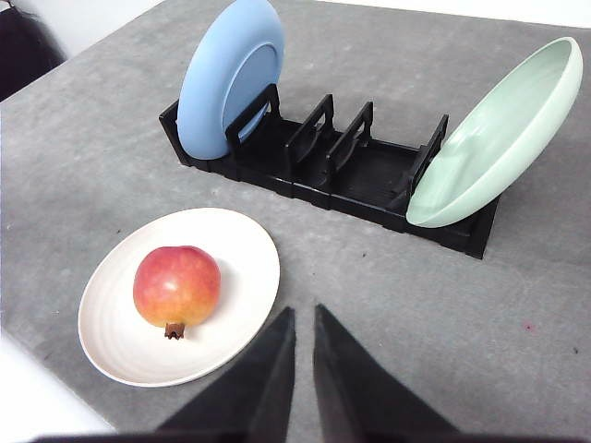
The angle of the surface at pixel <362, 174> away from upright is 89°.
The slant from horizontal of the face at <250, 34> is 87°.
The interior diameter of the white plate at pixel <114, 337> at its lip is 191 mm.
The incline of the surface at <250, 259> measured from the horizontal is 25°.
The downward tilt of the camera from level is 48°.
